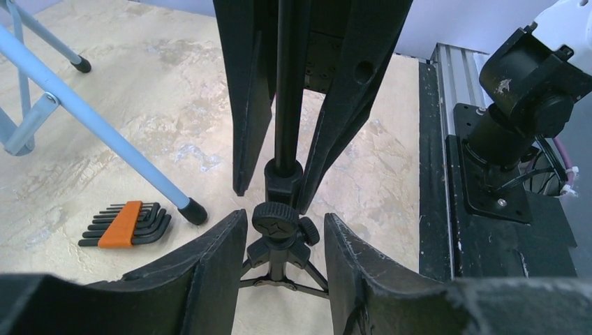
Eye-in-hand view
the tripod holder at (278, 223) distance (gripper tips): 0.006 m
